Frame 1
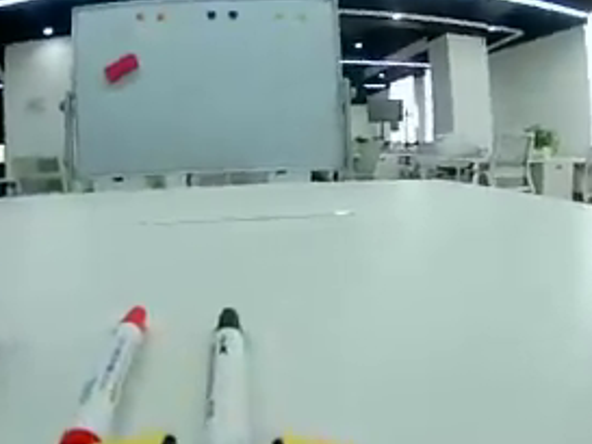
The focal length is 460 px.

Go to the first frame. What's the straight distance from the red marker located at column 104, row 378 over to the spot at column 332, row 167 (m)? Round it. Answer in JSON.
{"result_m": 1.38}
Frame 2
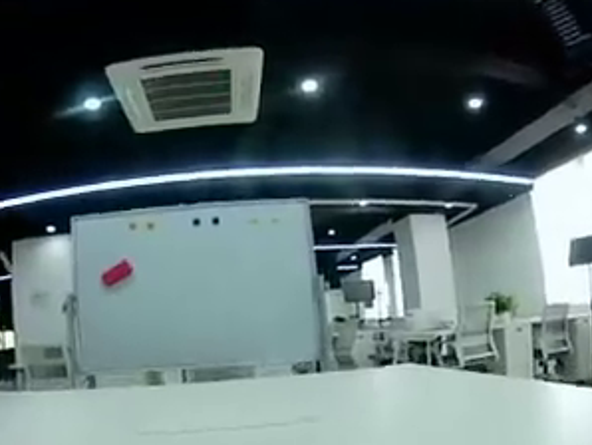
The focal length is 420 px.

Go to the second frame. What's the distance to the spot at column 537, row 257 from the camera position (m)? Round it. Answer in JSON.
{"result_m": 5.30}
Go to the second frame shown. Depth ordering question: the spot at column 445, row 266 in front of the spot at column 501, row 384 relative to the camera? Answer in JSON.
{"result": false}
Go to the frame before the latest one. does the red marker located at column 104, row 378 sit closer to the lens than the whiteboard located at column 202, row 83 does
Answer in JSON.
{"result": true}
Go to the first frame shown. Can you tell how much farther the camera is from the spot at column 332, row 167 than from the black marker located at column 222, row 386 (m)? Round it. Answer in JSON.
{"result_m": 1.35}
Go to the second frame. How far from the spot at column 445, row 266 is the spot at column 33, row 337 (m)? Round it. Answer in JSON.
{"result_m": 6.15}
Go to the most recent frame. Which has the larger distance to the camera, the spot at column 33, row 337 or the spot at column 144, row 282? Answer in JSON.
{"result": "spot at column 33, row 337"}
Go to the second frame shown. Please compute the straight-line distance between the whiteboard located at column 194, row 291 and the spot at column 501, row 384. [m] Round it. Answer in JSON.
{"result_m": 1.05}
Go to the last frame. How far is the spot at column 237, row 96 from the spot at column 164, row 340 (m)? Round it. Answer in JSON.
{"result_m": 1.99}
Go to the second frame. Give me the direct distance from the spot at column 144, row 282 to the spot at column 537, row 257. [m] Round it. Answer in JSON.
{"result_m": 5.61}
